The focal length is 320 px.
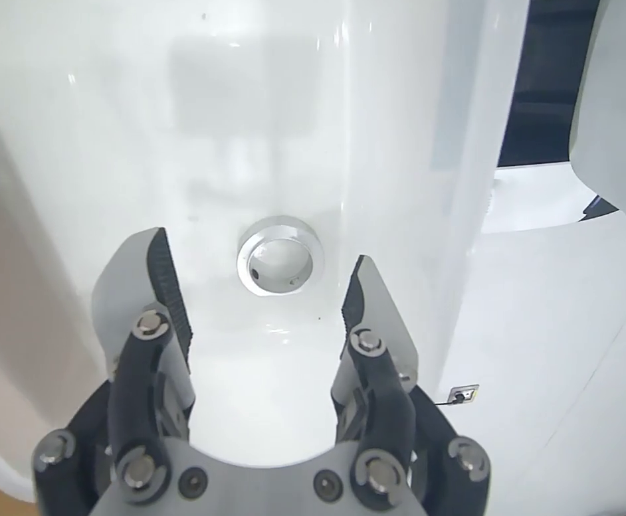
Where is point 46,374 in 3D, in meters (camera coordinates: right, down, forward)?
(-0.148, 0.066, 0.152)

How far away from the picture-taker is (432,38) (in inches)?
5.85

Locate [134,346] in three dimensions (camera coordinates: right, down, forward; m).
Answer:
(-0.046, 0.023, 0.076)

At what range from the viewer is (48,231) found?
0.16 metres

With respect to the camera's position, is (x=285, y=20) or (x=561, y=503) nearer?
(x=285, y=20)

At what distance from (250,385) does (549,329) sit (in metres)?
1.55

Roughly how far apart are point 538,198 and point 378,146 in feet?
1.84

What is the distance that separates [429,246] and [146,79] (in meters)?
0.18

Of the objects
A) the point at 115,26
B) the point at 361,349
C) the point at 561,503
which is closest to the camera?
the point at 361,349

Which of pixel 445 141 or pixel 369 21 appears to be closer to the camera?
pixel 369 21

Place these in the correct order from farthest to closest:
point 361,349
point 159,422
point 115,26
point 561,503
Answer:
point 561,503 > point 115,26 > point 361,349 > point 159,422

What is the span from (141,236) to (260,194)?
0.08m

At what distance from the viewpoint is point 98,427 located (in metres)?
0.07

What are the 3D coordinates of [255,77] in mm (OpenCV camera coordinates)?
(-26, -83, 143)

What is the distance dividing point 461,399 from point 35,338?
1752 millimetres

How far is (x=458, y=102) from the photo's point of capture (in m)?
0.17

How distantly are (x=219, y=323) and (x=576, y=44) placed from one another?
2.036ft

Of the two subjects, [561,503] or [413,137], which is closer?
[413,137]

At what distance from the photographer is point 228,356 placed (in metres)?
0.23

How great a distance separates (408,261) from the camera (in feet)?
0.68

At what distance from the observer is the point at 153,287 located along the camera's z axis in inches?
3.67

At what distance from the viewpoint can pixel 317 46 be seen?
14.2cm

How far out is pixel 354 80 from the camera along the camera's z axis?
152 millimetres
